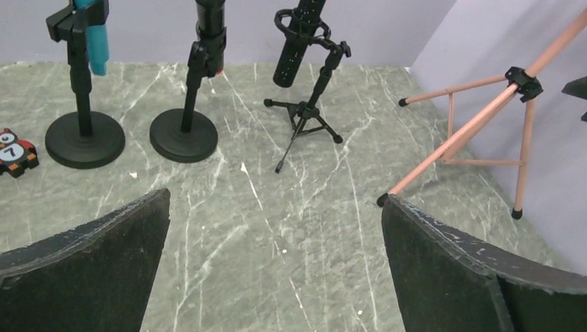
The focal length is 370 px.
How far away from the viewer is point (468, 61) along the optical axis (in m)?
0.936

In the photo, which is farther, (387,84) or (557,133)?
(387,84)

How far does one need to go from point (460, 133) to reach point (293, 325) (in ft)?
1.400

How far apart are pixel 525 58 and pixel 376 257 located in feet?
1.934

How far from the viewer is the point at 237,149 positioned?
66.1 centimetres

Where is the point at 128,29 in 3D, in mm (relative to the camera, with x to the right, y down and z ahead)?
(-306, -253, 663)

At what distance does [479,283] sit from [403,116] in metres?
0.875

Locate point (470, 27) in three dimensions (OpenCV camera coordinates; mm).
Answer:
(452, -354, 919)

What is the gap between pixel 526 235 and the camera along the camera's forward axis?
2.571 feet

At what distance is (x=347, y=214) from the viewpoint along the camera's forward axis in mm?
652

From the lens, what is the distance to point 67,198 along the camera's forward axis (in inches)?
19.74

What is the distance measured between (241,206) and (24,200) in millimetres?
297

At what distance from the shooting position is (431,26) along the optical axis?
3.233ft

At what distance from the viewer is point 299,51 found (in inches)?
24.39

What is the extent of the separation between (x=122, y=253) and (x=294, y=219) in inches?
20.03

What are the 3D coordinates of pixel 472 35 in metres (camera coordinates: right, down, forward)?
(0.455, -0.331, 0.916)

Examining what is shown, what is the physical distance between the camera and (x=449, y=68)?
0.982 metres

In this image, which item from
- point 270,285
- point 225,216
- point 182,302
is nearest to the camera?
point 182,302

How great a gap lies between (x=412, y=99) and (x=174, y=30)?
0.568 meters

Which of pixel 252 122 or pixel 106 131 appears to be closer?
pixel 106 131

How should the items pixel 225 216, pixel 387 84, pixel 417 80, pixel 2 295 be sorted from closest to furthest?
pixel 2 295 < pixel 225 216 < pixel 387 84 < pixel 417 80

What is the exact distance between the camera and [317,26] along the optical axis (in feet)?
1.949

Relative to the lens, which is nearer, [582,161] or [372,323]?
[372,323]
